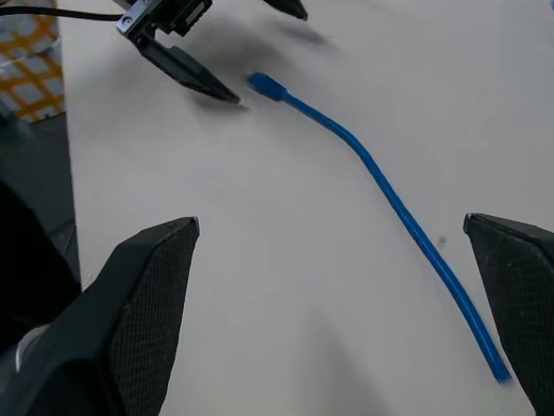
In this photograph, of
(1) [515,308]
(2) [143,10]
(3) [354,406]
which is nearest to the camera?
(1) [515,308]

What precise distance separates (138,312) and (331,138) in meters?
0.20

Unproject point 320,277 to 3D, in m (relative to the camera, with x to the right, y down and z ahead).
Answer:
(0.021, 0.033, 0.205)

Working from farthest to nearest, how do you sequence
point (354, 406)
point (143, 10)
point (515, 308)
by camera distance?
point (143, 10) → point (354, 406) → point (515, 308)

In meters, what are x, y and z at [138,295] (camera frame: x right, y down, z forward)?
(-0.021, 0.013, 0.066)

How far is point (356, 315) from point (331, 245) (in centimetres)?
3.8

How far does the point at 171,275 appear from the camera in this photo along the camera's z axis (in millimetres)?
84

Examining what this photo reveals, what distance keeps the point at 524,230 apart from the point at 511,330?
20mm

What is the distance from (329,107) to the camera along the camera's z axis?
0.26m

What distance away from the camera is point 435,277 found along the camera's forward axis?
188mm

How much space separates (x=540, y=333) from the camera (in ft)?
0.23

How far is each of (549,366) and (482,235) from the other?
32 millimetres

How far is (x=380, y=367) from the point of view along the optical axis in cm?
17.6

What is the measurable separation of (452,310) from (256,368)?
0.09 meters

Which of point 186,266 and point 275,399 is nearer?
point 186,266

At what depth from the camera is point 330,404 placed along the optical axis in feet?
0.58

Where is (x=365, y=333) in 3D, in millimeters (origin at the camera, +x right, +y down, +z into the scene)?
(39, 55, 185)

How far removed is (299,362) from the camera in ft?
0.62

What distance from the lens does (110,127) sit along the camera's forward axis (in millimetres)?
323

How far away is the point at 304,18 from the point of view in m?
0.29

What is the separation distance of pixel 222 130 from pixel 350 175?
9.9cm

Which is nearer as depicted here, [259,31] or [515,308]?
[515,308]

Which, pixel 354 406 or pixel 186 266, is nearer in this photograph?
pixel 186 266
